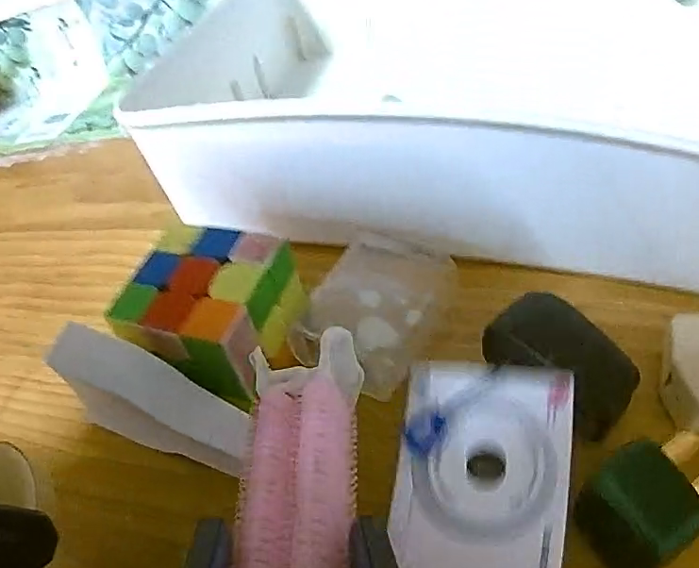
> Do you think the white bin at pixel (473, 188) or the spot at pixel (256, 514) is closer to the camera? If it isn't there, say 'unknown'.
Going with the spot at pixel (256, 514).
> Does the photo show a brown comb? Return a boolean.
false
